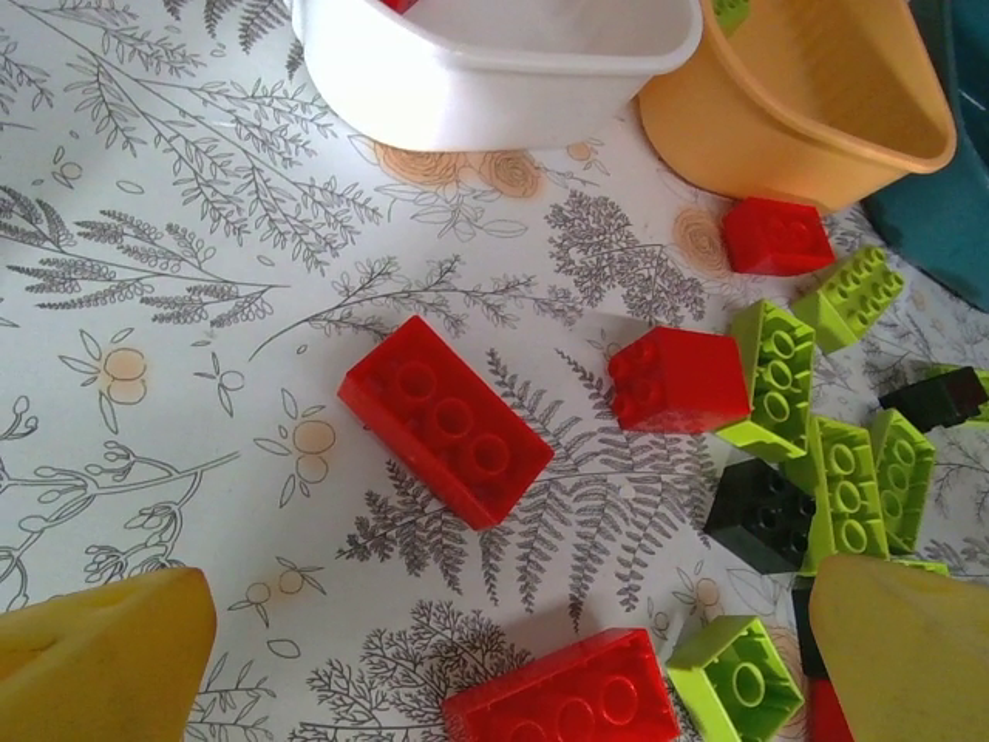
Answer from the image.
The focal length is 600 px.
[request] A hand sweeping in sideways from the left side of the frame would come level with which one first, the lime square lego at (730, 676) or the red oblong lego at (413, 393)?
[reply] The red oblong lego.
[request] From the camera's spot, on which side of the lime square lego at (730, 676) should I tell someone to look for the red oblong lego at (413, 393), right or left?
[reply] Left.
